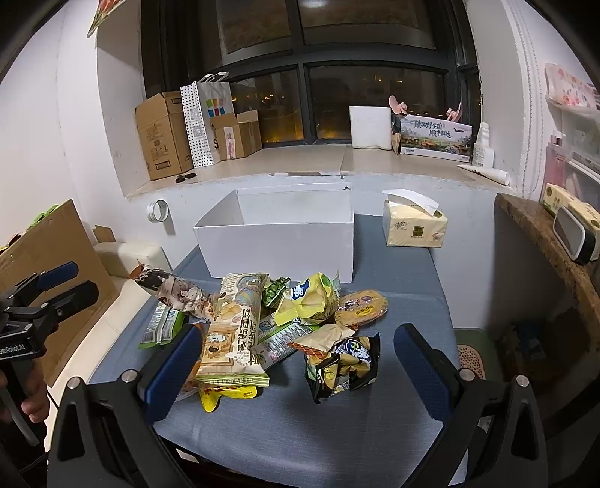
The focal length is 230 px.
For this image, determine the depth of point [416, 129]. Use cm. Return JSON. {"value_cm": 65.9}
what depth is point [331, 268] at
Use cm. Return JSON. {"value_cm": 39.0}
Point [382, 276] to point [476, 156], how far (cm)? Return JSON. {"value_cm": 62.8}
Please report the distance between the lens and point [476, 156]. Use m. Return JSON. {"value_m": 0.557}
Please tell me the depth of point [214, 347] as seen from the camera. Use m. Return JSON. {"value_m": 0.228}
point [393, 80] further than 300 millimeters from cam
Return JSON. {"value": true}
